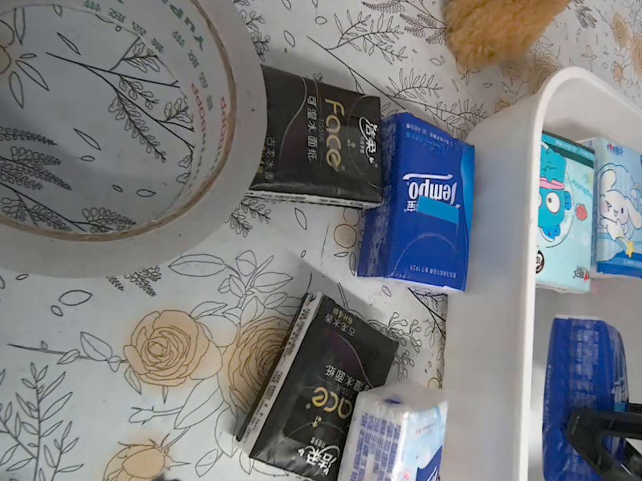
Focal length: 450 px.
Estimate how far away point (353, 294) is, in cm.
22.0
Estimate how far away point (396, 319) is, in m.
0.236
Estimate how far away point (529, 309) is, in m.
0.197
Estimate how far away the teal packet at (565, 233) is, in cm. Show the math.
True span ≈ 7.2 cm
Edges: (564, 290), (567, 139)
Apparent span = √((567 − 564)² + (290 − 139)²) = 151 px
Depth = focal length × true span / apparent span = 450 × 7.2 / 151 = 21.5 cm
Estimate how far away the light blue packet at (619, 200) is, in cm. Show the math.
True span ≈ 7.1 cm
Edges: (617, 145), (622, 276)
Apparent span = √((622 − 617)² + (276 − 145)²) = 131 px
Depth = focal length × true span / apparent span = 450 × 7.1 / 131 = 24.4 cm
